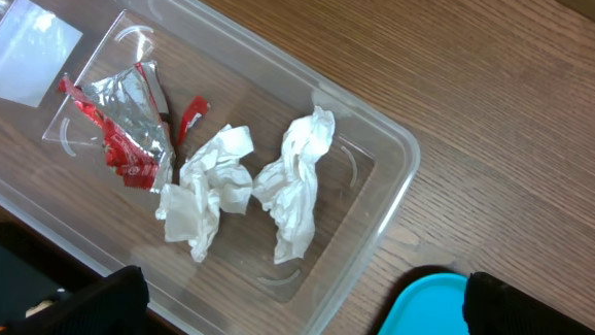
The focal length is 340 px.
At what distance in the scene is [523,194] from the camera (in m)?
0.30

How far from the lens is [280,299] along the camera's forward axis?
0.31 metres

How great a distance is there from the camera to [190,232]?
0.28 meters

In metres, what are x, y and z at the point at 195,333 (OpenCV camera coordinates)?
(-0.096, 0.156, 0.316)

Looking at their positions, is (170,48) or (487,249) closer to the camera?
(487,249)

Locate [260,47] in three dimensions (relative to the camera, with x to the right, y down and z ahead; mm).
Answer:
(-24, -80, 225)

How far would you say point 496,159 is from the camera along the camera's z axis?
0.30 m

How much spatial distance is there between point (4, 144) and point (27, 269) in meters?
0.13

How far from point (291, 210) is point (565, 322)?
0.745 ft

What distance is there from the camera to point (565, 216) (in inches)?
11.52

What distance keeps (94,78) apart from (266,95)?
174 millimetres

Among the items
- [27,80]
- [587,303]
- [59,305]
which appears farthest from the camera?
[27,80]

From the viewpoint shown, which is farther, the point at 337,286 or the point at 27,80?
the point at 27,80

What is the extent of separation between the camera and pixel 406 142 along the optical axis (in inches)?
8.37

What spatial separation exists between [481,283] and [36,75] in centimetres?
38.9

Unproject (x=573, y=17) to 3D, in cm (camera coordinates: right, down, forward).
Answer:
(25.6, -13.9, 29.9)

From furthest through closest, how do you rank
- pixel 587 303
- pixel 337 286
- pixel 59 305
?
pixel 587 303 > pixel 337 286 > pixel 59 305

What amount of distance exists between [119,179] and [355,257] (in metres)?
0.24

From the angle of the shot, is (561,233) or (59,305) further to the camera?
(561,233)

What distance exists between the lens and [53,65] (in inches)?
12.68

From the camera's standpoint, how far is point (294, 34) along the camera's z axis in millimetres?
321

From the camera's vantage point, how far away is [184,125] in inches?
12.53

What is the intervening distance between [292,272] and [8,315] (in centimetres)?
27.2
